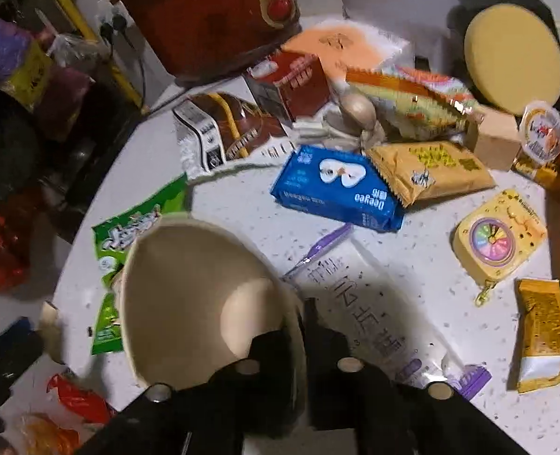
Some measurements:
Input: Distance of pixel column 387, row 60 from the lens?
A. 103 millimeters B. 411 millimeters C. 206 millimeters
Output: C.
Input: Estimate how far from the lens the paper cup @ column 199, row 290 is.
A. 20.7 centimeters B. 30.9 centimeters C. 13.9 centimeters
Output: C.
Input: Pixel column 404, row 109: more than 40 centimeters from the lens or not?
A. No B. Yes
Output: A.
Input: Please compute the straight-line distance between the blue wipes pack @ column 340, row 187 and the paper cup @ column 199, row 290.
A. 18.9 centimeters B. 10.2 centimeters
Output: B.
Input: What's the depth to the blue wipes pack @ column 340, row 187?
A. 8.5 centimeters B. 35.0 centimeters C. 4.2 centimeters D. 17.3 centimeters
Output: D.
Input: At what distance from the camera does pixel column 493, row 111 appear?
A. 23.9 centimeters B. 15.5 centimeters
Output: B.
